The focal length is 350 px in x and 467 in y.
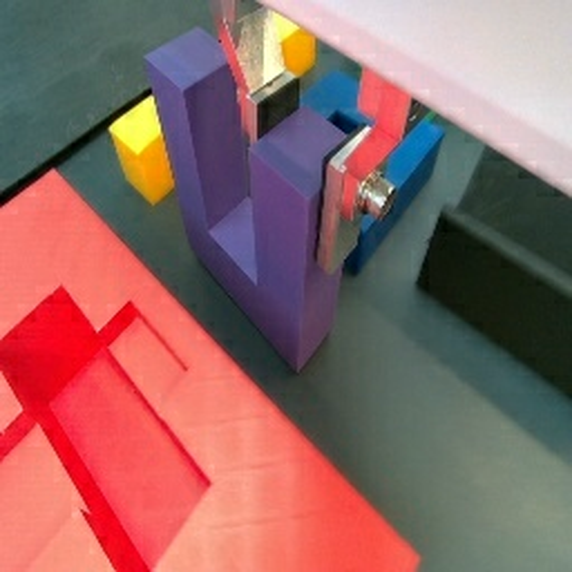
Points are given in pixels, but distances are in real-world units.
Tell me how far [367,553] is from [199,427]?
2.58 inches

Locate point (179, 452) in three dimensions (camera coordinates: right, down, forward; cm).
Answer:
(-4.8, 6.0, 17.0)

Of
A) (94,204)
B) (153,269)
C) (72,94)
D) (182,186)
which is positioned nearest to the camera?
(182,186)

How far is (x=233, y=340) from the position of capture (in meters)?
0.209

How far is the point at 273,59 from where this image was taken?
0.442 feet

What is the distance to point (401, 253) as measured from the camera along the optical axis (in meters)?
0.234

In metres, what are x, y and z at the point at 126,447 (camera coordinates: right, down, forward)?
(-0.076, 0.059, 0.172)

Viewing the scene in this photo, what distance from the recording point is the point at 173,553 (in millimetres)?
112

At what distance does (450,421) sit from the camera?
0.182 meters

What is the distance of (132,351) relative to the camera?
0.157 metres

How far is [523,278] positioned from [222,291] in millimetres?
166

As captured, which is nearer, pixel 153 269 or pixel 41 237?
pixel 41 237

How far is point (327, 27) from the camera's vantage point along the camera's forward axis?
0.076 meters

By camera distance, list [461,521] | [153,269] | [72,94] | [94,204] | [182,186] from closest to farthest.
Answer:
[461,521] → [182,186] → [153,269] → [94,204] → [72,94]

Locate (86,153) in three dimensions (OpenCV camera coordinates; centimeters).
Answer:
(-16.5, -8.7, 29.7)

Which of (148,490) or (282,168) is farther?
(148,490)

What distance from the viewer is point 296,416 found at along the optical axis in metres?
0.186

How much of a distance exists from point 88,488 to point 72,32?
283 millimetres

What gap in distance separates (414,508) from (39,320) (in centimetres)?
18.8

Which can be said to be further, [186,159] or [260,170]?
[186,159]

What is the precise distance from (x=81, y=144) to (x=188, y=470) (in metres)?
0.248

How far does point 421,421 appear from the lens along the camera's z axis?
183 mm

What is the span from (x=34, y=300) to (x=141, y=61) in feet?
0.760
